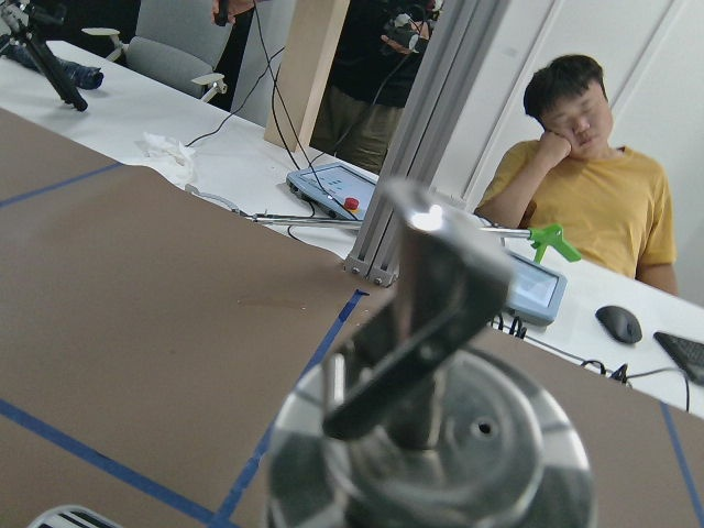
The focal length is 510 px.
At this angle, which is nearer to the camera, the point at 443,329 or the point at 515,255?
the point at 443,329

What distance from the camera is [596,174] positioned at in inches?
56.41

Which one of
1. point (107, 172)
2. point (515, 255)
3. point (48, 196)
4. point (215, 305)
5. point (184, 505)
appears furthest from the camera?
point (515, 255)

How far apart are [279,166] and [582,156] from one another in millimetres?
854

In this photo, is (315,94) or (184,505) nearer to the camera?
(184,505)

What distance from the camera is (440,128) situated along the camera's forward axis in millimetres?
556

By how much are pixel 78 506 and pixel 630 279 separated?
129.6 centimetres

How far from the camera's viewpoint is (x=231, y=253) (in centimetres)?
62.7

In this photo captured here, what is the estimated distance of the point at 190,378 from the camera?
17.35 inches

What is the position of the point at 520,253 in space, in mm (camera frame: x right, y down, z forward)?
(369, -19, 1120)

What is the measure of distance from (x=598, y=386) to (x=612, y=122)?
3.389 feet

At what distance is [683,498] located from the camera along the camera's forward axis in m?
0.506

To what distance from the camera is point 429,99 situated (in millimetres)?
549

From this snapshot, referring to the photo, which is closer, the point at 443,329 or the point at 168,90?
the point at 443,329

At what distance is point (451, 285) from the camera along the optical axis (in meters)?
0.179

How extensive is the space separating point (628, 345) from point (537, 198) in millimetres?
595

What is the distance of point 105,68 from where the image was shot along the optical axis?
1405mm

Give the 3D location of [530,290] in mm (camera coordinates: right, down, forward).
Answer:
(338, 55, 971)

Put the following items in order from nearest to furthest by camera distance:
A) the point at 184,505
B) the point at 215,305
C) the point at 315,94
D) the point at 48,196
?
the point at 184,505 < the point at 215,305 < the point at 48,196 < the point at 315,94

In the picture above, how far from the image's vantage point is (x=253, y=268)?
24.17 inches

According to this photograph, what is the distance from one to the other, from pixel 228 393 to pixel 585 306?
85.0 cm

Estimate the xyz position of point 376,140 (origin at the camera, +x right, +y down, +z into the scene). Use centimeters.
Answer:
(7.4, -38.6, 160.7)

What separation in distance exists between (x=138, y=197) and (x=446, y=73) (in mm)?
424
